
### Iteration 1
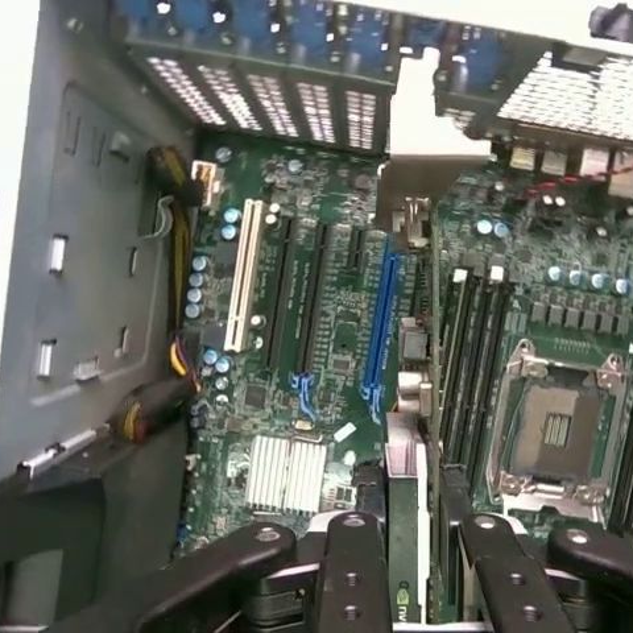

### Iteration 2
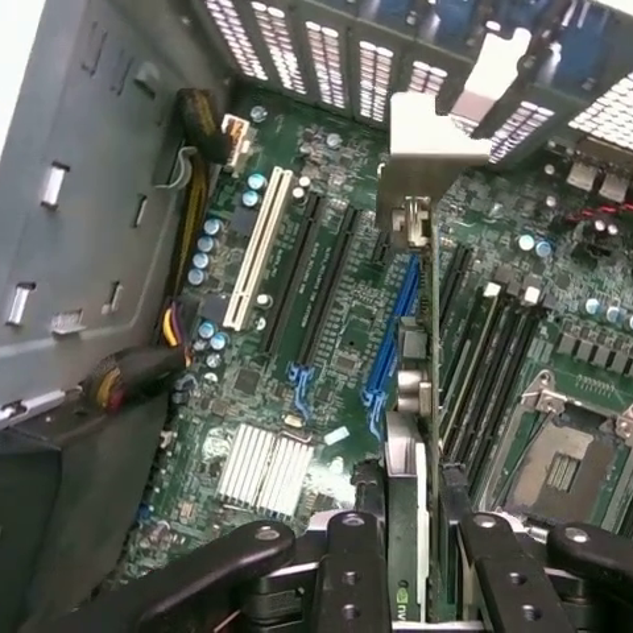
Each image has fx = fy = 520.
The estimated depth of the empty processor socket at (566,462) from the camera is 29.0 centimetres.
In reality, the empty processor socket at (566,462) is 4.6 centimetres wide.
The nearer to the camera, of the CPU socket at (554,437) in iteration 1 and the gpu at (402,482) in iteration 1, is the gpu.
